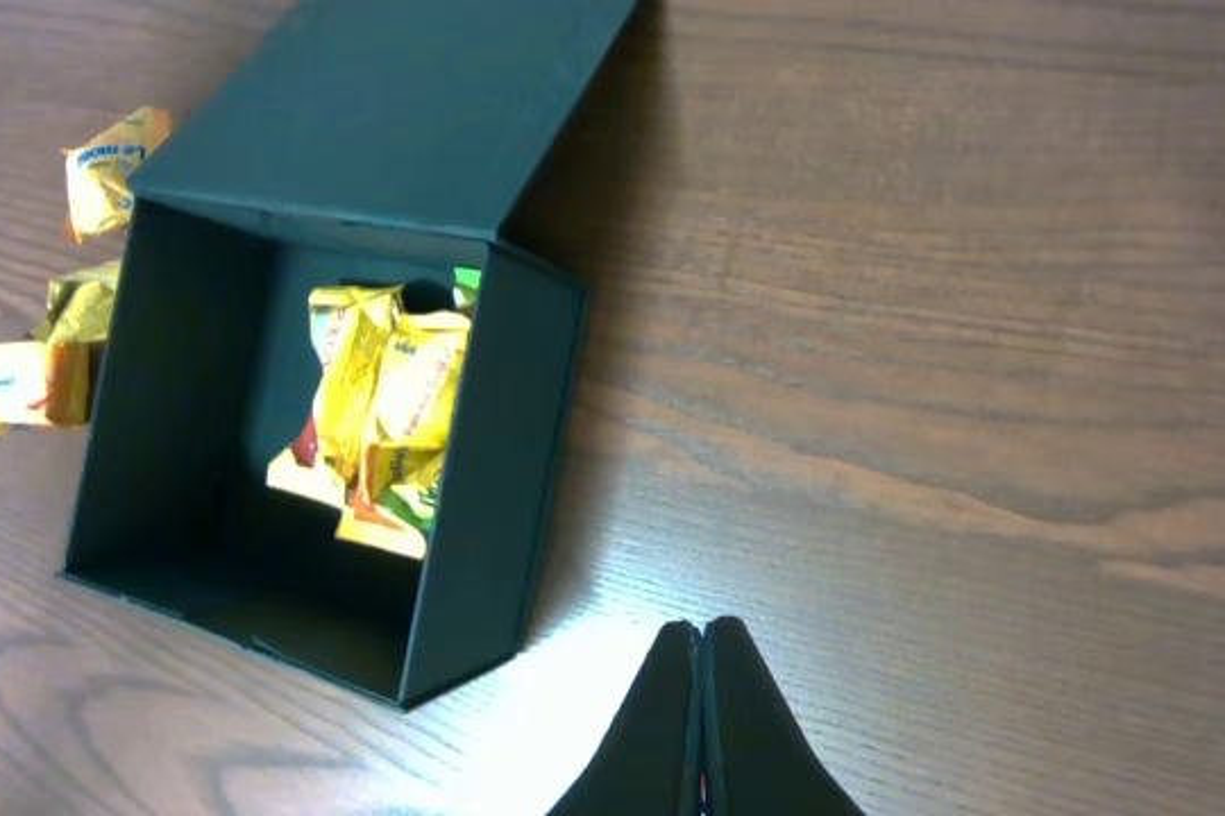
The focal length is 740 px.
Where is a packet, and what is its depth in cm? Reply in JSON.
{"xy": [100, 162], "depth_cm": 40.8}
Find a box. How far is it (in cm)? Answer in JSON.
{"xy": [343, 173], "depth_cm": 31.0}
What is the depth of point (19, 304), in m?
0.474
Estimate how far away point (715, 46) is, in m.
0.342
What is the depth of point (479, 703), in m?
0.353
